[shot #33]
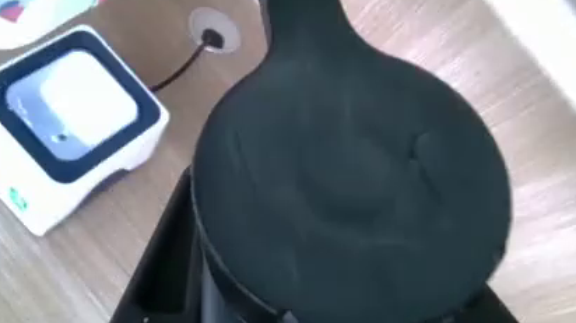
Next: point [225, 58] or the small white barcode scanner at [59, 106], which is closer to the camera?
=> the small white barcode scanner at [59, 106]
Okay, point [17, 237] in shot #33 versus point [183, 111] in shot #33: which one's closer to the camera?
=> point [17, 237] in shot #33
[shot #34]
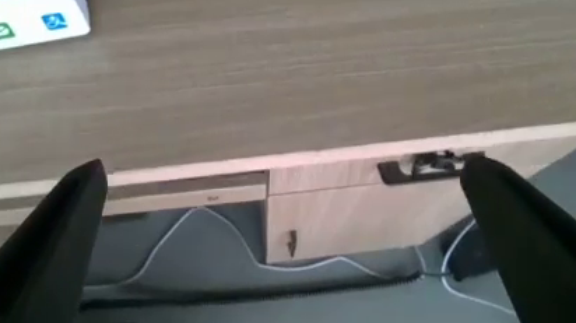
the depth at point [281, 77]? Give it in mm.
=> approximately 387 mm
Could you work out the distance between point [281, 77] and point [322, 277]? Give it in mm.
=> approximately 750 mm
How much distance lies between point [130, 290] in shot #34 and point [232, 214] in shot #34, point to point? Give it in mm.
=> approximately 298 mm
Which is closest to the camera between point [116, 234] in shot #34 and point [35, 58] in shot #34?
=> point [35, 58] in shot #34
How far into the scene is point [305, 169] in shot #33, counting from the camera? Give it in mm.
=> approximately 57 mm
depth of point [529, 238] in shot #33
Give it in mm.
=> approximately 448 mm
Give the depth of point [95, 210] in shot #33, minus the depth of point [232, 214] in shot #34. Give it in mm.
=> -778 mm
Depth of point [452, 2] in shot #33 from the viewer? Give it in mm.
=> approximately 393 mm
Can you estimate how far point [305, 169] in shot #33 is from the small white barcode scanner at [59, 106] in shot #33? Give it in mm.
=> approximately 266 mm
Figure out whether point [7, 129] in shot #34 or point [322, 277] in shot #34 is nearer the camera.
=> point [7, 129] in shot #34
